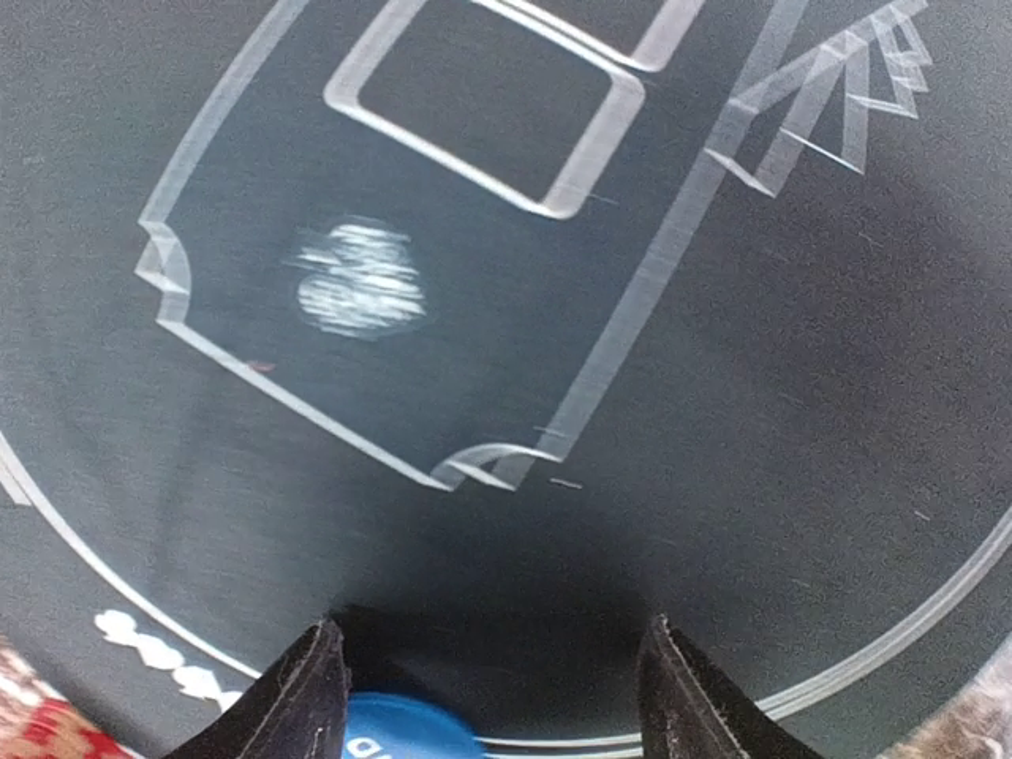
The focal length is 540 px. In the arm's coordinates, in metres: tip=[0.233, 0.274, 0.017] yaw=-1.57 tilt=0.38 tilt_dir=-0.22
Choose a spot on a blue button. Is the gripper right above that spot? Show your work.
Blue button: at (391, 726)
Going straight down, the gripper lands at: (492, 648)
Gap right in the picture ≈ -0.021 m
Gap up in the picture ≈ -0.017 m
Picture right, in the arm's axes = (cos(yaw), sin(yaw)) = (cos(-1.57), sin(-1.57)) = (0.001, -1.000)
Picture up, in the arm's axes = (-sin(yaw), cos(yaw)) = (1.000, 0.001)
Move = gap right × picture right + gap up × picture up = -0.021 × (0.001, -1.000) + (-0.017) × (1.000, 0.001) = (-0.017, 0.021) m
Goal = tip + move = (0.233, 0.274) + (-0.017, 0.021) = (0.216, 0.295) m
Distance to move = √((-0.017)² + 0.021²) = 0.027 m
Lined up (within 0.02 m)? 0.027 ≥ 0.02, so no
